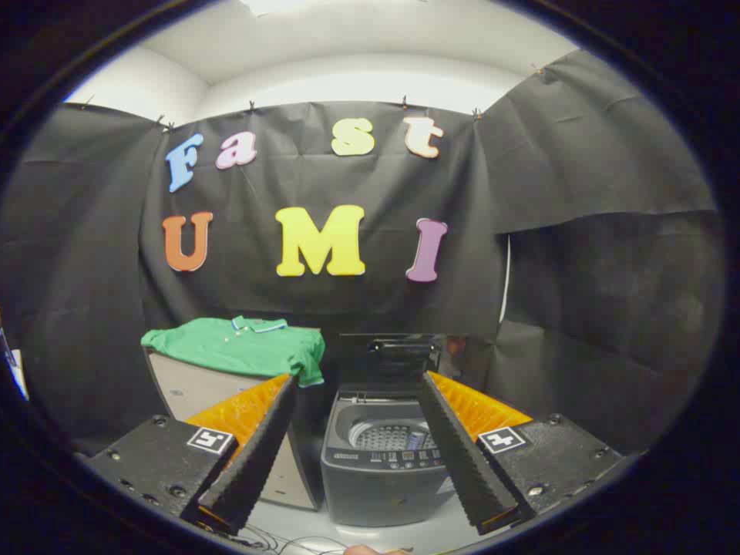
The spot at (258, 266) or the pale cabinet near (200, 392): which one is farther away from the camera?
The spot at (258, 266)
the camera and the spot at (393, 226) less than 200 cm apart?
Yes
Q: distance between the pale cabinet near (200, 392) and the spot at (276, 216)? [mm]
831 mm
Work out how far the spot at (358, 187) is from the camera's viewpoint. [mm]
984 mm
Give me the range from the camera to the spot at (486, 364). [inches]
39.9 in
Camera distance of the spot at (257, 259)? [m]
1.006 m
